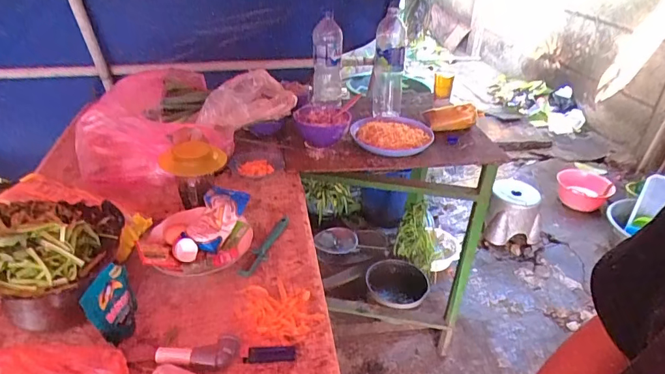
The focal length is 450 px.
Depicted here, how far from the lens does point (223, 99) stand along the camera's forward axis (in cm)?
93.4

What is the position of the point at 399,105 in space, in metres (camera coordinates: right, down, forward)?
(0.202, -0.244, 1.359)

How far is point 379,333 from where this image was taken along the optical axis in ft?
5.52

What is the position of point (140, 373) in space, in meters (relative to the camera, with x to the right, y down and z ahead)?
(-0.266, 0.258, 0.628)

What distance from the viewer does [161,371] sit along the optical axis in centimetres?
60.7

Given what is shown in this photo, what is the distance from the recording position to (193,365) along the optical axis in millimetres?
621

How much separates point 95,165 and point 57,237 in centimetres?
45.1

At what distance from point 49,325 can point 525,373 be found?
1486mm

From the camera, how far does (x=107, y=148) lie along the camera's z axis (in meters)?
0.98

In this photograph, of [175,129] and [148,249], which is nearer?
[148,249]

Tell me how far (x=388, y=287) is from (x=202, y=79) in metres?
1.09

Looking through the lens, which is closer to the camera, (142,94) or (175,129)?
(175,129)

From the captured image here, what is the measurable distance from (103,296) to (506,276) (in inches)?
67.66

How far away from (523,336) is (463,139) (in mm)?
870

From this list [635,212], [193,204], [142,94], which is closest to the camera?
[193,204]

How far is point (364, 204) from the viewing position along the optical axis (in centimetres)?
222.7

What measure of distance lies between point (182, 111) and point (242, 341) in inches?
24.00

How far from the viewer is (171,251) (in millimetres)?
804

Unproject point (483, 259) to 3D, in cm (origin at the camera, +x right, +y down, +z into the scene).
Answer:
(68.5, 33.0, 205.6)

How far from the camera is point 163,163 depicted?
859 mm

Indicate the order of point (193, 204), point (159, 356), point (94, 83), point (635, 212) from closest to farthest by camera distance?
1. point (159, 356)
2. point (193, 204)
3. point (94, 83)
4. point (635, 212)

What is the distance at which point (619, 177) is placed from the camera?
2.51m

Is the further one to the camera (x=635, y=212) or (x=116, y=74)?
(x=635, y=212)
